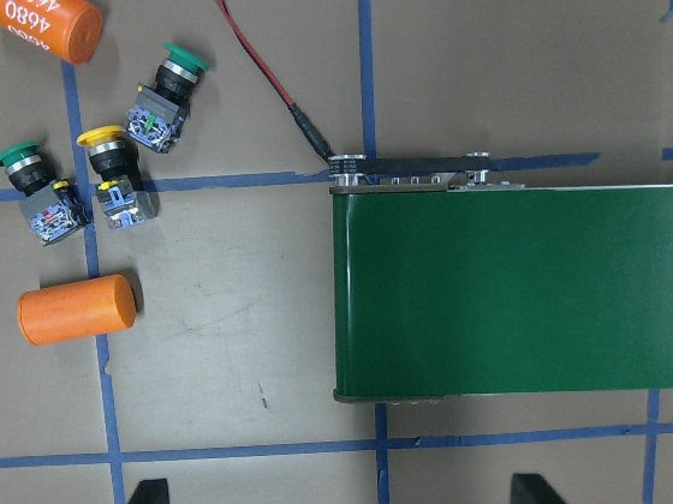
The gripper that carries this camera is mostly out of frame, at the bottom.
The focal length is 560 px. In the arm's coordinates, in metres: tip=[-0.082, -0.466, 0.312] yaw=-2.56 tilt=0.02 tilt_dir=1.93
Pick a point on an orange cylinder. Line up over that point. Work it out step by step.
Orange cylinder: pixel (94, 306)
Going straight down, the gripper lands at: (310, 309)
Offset right in the image ~ -0.170 m
Offset up in the image ~ 0.011 m
Image right, in the arm's axes = (cos(yaw), sin(yaw)) = (cos(-2.56), sin(-2.56)) = (-0.836, -0.549)
Image up, in the arm's axes = (-sin(yaw), cos(yaw)) = (0.549, -0.836)
Move = offset right * image right + offset up * image up = -0.170 * (-0.836, -0.549) + 0.011 * (0.549, -0.836) = (0.148, 0.084) m
New position = tip + move = (-0.082, -0.466) + (0.148, 0.084) = (0.066, -0.382) m
Length of the move = sqrt(0.148**2 + 0.084**2) = 0.170 m
Lined up to begin with (within 0.02 m)? 0.170 >= 0.02, so no
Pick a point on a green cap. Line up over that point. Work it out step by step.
Green cap: pixel (22, 150)
Going straight down, the gripper lands at: (310, 309)
Offset right in the image ~ -0.222 m
Offset up in the image ~ 0.133 m
Image right, in the arm's axes = (cos(yaw), sin(yaw)) = (cos(-2.56), sin(-2.56)) = (-0.836, -0.549)
Image up, in the arm's axes = (-sin(yaw), cos(yaw)) = (0.549, -0.836)
Move = offset right * image right + offset up * image up = -0.222 * (-0.836, -0.549) + 0.133 * (0.549, -0.836) = (0.259, 0.011) m
New position = tip + move = (-0.082, -0.466) + (0.259, 0.011) = (0.177, -0.455) m
Length of the move = sqrt(0.259**2 + 0.011**2) = 0.259 m
Lined up to begin with (within 0.02 m)? 0.259 >= 0.02, so no
